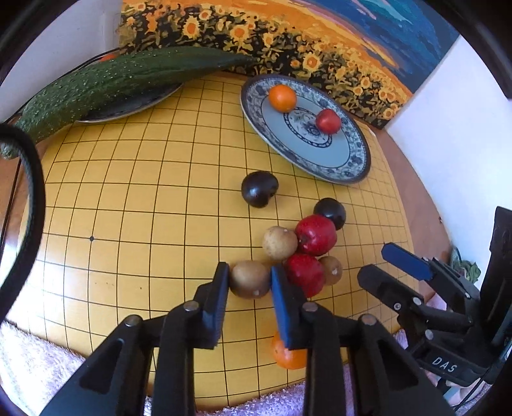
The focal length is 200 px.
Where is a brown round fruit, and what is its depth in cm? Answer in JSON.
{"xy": [248, 279], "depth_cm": 10.7}
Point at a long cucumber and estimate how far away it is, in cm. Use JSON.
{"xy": [112, 83], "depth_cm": 10.4}
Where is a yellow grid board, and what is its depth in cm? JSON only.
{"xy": [127, 224], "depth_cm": 11.9}
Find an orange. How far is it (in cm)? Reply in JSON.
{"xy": [288, 356], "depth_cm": 9.6}
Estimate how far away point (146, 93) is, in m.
0.140
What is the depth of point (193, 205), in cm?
13.9
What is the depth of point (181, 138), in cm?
15.7
